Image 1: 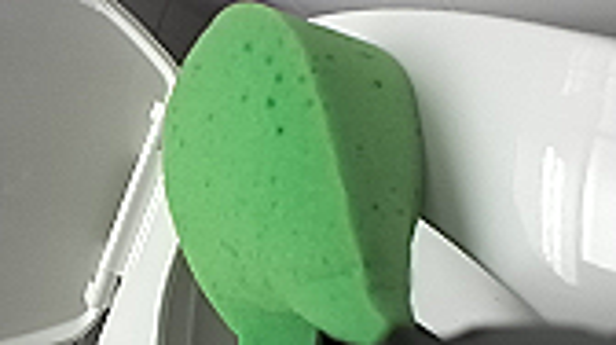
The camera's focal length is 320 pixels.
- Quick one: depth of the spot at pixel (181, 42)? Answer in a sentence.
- It's about 50.7cm away.
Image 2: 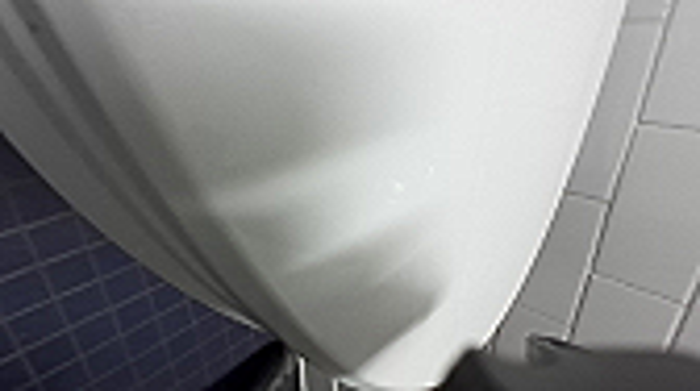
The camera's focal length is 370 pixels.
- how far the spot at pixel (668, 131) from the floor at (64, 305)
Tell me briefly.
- Straight line: 67.5cm.
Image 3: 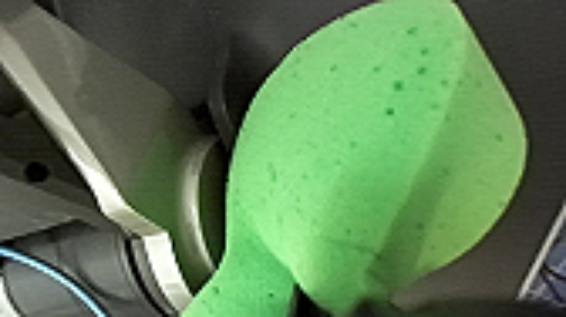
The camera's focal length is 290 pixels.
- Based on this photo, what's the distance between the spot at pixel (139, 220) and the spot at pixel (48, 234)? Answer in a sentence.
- I'd say 8.3cm.
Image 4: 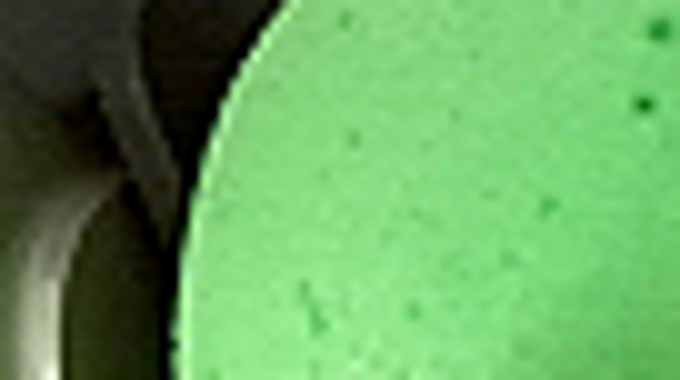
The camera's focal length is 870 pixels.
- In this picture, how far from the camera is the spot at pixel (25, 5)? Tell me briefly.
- Approximately 27.7cm.
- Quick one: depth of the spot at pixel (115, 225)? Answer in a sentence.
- It's 17.8cm away.
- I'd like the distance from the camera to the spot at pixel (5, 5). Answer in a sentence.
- Its depth is about 28.1cm.
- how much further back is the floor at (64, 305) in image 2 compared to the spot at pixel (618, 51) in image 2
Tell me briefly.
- 14.1cm, approximately.
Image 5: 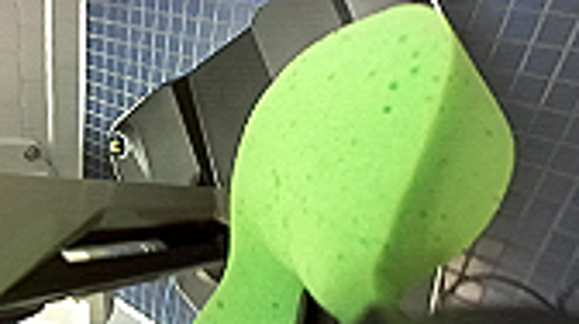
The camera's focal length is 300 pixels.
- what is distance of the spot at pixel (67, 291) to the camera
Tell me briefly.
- Looks like 19.1cm.
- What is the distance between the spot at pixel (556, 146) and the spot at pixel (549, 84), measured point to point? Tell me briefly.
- Somewhere around 10.9cm.
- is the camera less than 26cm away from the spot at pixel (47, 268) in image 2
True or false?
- false
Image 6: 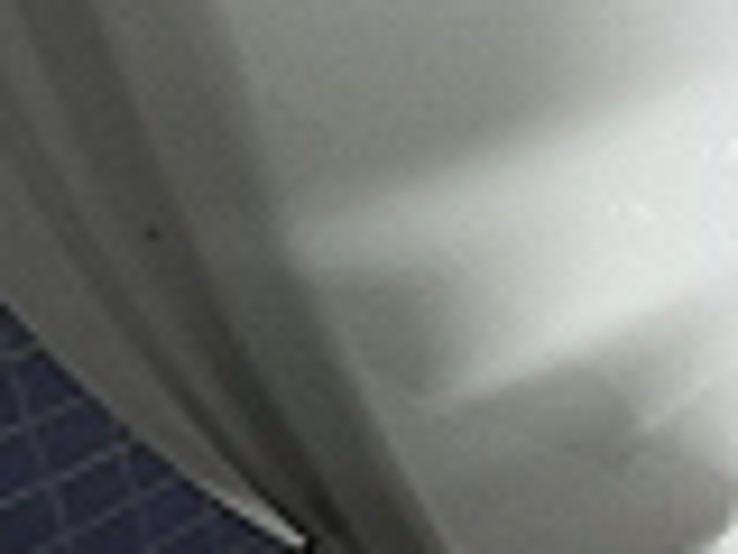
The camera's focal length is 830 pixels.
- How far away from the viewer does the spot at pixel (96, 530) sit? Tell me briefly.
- Around 60.7cm.
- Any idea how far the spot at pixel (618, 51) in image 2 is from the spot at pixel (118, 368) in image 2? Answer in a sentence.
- My estimate is 71.1cm.
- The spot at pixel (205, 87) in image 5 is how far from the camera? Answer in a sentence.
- It's roughly 57.8cm from the lens.
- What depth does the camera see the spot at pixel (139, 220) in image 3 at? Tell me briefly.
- 13.0cm.
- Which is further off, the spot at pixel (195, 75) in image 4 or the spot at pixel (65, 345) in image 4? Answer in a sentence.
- The spot at pixel (195, 75) in image 4 sits farther back.
